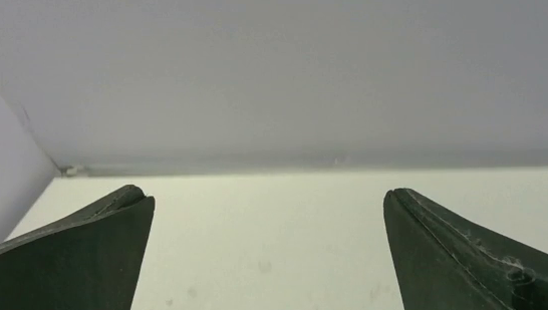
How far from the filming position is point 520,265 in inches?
3.10

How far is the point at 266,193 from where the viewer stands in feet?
2.542

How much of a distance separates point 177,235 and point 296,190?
0.222 meters

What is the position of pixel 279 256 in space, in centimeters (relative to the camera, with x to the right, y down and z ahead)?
(0.8, 15.4, 67.3)

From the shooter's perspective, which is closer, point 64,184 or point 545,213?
point 545,213

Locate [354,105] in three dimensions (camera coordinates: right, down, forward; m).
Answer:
(0.136, -0.083, 0.735)

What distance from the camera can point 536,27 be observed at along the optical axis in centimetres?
57.1

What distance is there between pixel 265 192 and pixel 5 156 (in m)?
0.610

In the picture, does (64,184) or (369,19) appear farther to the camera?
(64,184)

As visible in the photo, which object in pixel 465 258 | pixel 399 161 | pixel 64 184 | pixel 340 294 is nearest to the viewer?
pixel 465 258

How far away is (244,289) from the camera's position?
2.130ft

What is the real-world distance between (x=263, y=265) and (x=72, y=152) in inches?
24.07

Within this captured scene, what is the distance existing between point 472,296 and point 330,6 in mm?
581

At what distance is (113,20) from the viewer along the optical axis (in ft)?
2.364

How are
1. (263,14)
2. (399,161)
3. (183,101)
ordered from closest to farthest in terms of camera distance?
1. (263,14)
2. (399,161)
3. (183,101)

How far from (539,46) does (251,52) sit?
1.373 feet

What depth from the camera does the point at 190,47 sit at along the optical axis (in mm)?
724

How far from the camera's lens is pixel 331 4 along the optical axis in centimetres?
61.2

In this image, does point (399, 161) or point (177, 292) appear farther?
point (399, 161)

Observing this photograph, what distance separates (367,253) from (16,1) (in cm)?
72.0

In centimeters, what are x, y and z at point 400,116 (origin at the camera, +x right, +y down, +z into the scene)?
(21.3, -6.4, 72.9)

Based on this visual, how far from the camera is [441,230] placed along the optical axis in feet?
0.333

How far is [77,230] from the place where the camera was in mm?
99
